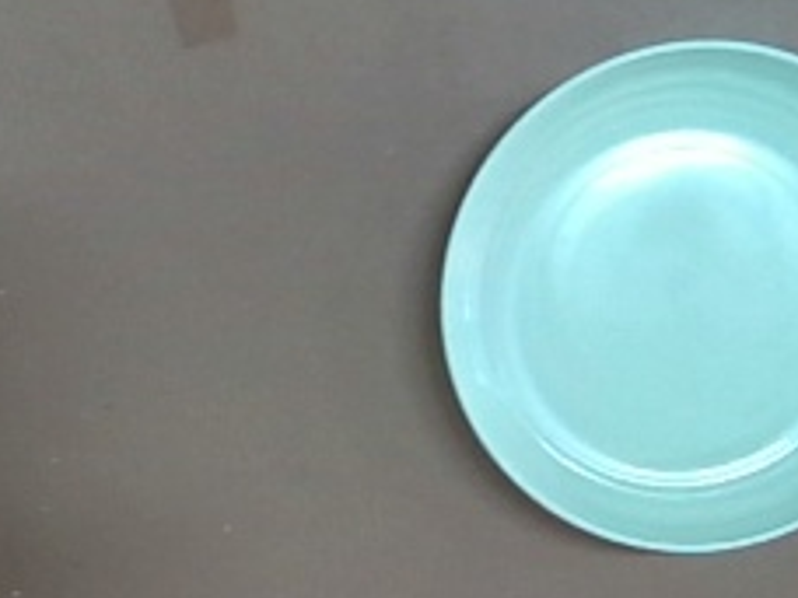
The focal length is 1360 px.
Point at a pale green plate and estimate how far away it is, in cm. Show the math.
Pixel: (705, 253)
Edge pixels: (700, 43), (700, 550)
Size in the image = 550 - 43 = 507 px
Actual size: about 19.8 cm
Distance = focal length * actual size / size in the image = 1360 * 19.8 / 507 = 53.1 cm
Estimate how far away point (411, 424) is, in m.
0.559
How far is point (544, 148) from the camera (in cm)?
52.8
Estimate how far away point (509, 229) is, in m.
0.535
